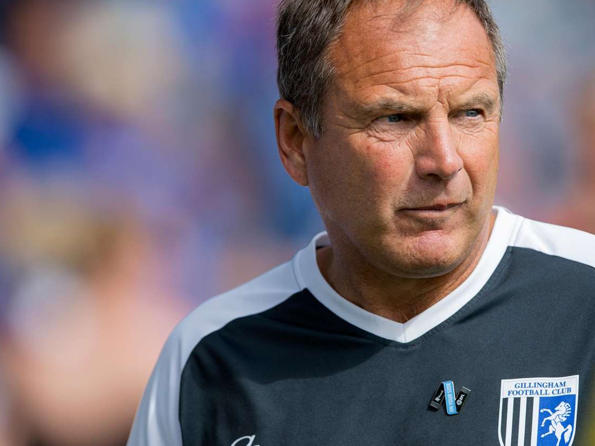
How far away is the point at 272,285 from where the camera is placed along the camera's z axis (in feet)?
17.1

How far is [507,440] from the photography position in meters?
4.23

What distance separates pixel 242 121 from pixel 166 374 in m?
4.28

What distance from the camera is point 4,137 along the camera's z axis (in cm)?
877

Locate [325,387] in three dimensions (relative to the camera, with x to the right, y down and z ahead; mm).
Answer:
(71, 412, 4648)

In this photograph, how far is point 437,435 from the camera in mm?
4325

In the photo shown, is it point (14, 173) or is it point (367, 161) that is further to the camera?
point (14, 173)

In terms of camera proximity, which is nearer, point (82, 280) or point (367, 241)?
point (367, 241)

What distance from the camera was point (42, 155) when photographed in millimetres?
8823

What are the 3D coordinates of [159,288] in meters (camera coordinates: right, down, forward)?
(-0.66, 0.31, 8.84)

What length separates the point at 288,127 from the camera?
17.0 ft

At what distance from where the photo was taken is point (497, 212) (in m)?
5.02

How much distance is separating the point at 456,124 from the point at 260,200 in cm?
464

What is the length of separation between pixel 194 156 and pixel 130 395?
4.42ft

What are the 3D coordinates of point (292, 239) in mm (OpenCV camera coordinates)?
(-26, 80, 9056)

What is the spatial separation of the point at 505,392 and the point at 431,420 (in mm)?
186

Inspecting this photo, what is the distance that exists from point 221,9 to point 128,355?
73.8 inches

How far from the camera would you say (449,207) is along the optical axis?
438 cm

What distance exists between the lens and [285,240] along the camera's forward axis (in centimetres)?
906

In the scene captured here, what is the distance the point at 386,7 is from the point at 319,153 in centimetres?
45

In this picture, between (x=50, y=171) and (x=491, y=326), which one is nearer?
(x=491, y=326)
